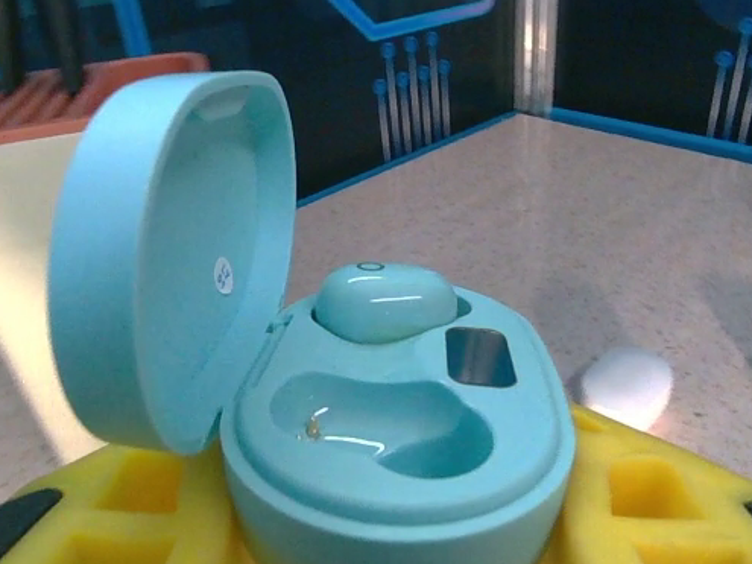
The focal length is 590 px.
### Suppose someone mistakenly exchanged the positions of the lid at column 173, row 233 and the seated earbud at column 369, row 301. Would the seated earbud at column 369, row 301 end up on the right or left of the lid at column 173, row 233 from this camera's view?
left

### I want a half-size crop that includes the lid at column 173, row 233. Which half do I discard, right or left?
right

